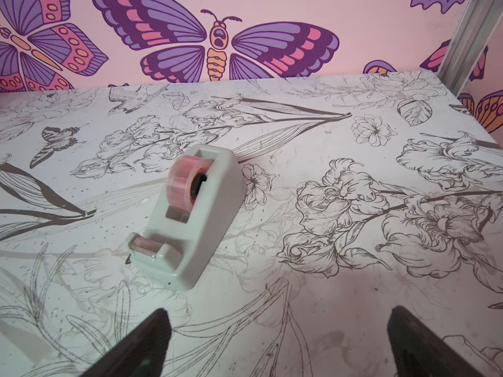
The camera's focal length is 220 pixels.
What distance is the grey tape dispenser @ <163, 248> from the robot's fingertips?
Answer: 10.3 centimeters.
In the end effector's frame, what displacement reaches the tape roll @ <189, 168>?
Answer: 7.2 centimeters to the left, 2.7 centimeters up and 10.3 centimeters forward.
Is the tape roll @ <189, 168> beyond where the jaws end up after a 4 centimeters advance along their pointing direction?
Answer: Yes.
